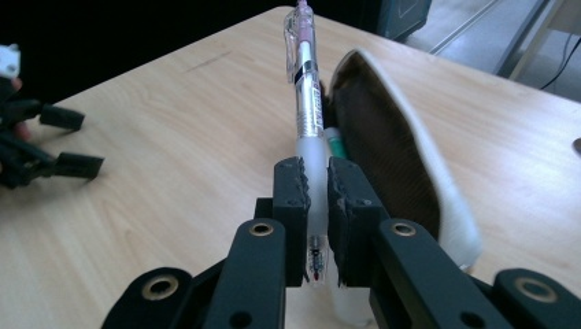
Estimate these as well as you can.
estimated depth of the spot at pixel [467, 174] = 30 cm.
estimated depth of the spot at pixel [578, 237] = 25 cm.
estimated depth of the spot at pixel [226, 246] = 26 cm.
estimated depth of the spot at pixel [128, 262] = 25 cm.
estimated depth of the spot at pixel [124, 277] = 24 cm.
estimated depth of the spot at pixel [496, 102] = 38 cm.
